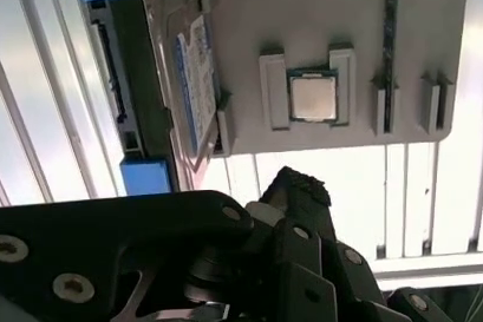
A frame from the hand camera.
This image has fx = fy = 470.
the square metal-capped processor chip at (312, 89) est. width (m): 0.033
